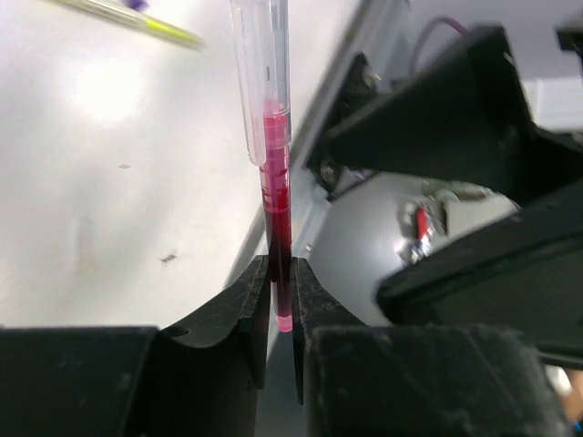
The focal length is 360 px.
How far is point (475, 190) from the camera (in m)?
0.71
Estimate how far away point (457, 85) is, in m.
0.14
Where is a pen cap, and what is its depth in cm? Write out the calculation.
Position in the image: (270, 81)
Opposite edges: (239, 82), (288, 80)
Size in pixels = √((288 - 239)² + (82 - 80)²) = 49 px
Physical size ≈ 1.4 cm
Distance from the camera = focal length · physical size / size in pixels = 360 · 1.4 / 49 = 10.3 cm
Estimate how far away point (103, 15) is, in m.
0.22
